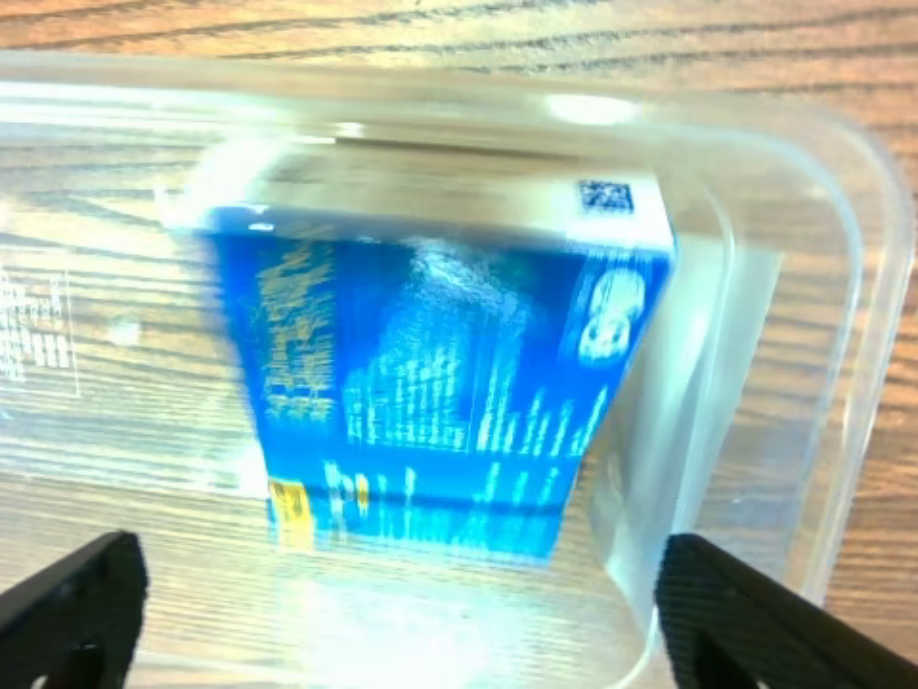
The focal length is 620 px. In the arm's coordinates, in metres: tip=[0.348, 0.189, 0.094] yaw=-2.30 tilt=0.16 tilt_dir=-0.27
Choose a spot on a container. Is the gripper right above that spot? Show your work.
Container: at (8, 173)
Where the gripper would land: (417, 361)
Error right in the image: about -0.128 m
Error up in the image: about 0.056 m
Image right, in the arm's axes = (cos(yaw), sin(yaw)) = (cos(-2.30), sin(-2.30)) = (-0.666, -0.746)
Image up, in the arm's axes = (-sin(yaw), cos(yaw)) = (0.746, -0.666)
Move = error right * image right + error up * image up = -0.128 * (-0.666, -0.746) + 0.056 * (0.746, -0.666) = (0.127, 0.058) m
New position = tip + move = (0.348, 0.189) + (0.127, 0.058) = (0.475, 0.247) m
Distance to move = sqrt(0.127^2 + 0.058^2) = 0.140 m
Lined up (within 0.02 m)? 0.140 >= 0.02, so no
